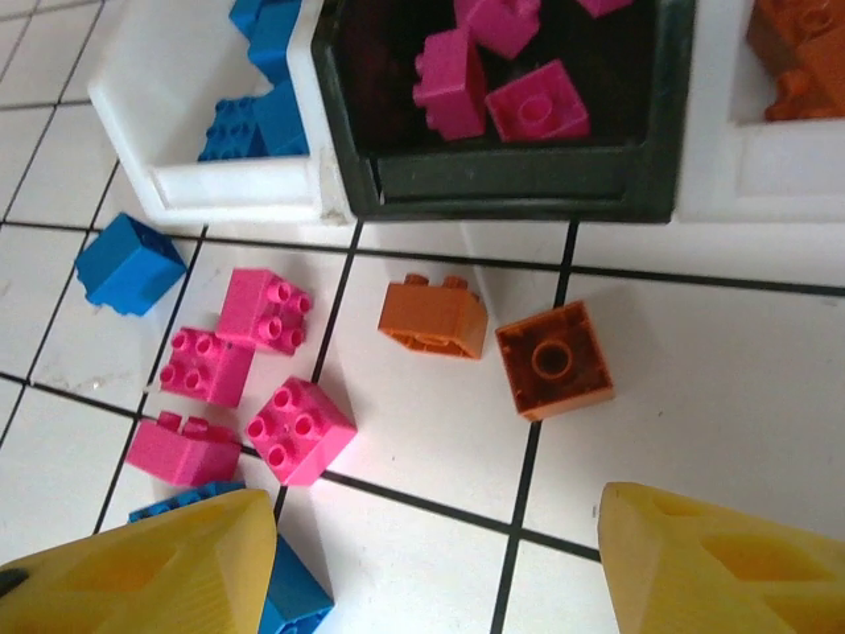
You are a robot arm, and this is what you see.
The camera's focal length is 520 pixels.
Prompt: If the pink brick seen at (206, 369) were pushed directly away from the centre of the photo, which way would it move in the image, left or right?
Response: left

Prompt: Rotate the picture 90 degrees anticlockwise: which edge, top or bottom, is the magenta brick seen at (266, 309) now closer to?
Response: bottom

